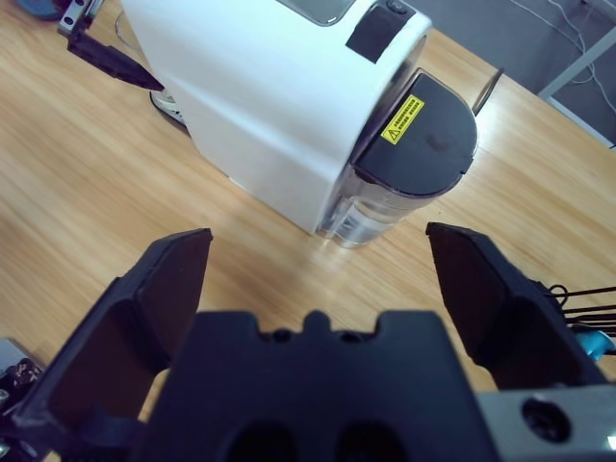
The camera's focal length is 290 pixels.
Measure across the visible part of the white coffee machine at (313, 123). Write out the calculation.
Real span ≈ 26.5 cm
Edge pixels: (185, 123), (474, 123)
Apparent span = 474 − 185 = 289 px
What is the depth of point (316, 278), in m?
0.342
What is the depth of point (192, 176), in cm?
35.3
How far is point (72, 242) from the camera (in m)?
0.313
